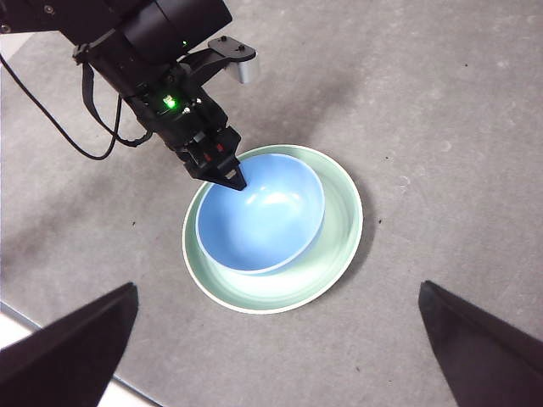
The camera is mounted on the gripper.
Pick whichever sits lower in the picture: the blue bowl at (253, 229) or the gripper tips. The gripper tips
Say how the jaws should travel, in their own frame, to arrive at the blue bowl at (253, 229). Left by 29 mm; down by 112 mm; forward by 285 mm
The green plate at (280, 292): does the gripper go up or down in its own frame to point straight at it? Down
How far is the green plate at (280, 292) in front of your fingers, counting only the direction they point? Approximately 233 mm
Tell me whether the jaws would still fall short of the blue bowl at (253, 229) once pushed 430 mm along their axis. No
